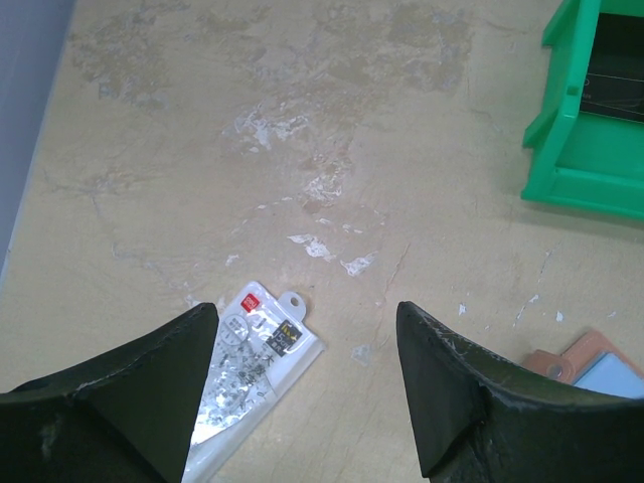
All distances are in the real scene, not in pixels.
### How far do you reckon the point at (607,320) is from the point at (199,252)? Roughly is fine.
32 centimetres

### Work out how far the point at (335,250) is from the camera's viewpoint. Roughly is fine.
32 centimetres

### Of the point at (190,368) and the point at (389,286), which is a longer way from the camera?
the point at (389,286)

